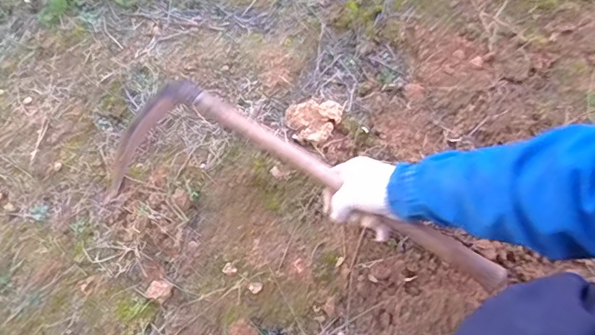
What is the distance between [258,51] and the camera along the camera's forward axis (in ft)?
2.653

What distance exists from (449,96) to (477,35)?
0.138m

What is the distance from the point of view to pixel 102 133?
2.480 feet

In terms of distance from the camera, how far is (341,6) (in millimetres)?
885

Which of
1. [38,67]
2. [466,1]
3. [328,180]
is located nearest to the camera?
[328,180]

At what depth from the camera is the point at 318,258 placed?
691 millimetres

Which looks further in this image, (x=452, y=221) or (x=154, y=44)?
(x=154, y=44)

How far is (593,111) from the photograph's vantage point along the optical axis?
79.8 cm

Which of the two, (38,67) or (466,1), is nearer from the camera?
(38,67)

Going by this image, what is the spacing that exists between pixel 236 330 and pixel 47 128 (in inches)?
17.34

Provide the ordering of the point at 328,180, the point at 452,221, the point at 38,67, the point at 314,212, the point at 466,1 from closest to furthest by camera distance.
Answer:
the point at 452,221 → the point at 328,180 → the point at 314,212 → the point at 38,67 → the point at 466,1

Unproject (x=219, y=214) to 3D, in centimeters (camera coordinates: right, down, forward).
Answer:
(-12.0, 7.2, 72.2)

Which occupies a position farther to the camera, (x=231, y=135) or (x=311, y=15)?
(x=311, y=15)

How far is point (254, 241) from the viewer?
2.324 ft

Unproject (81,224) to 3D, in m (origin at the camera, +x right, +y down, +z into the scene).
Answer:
(-0.330, 0.088, 0.705)

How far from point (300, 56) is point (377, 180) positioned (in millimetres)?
312

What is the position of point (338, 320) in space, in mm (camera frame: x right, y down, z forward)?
(58, 219, 680)

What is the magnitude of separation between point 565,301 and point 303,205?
0.476 meters

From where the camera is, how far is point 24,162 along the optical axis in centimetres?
72.3

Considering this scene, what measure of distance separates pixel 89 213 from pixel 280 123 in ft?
1.081

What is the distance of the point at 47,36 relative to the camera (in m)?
0.814

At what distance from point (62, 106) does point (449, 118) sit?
0.647 m

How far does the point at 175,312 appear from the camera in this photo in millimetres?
670
